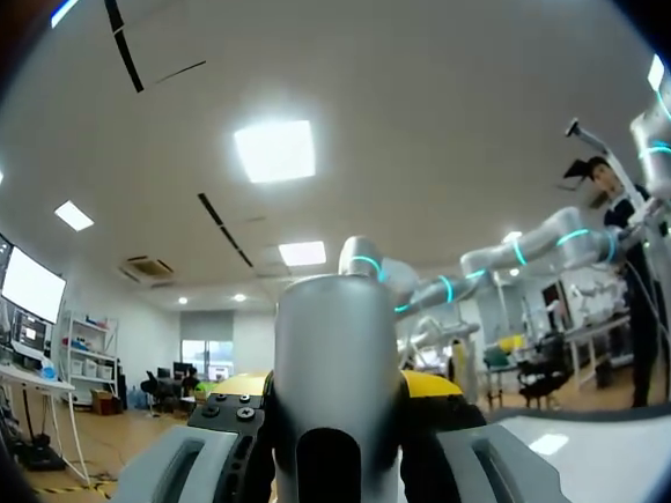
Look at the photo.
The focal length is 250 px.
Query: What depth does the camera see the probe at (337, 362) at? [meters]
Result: ~0.07 m
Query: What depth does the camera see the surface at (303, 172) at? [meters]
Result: ~2.07 m
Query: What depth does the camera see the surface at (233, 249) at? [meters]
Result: ~3.16 m
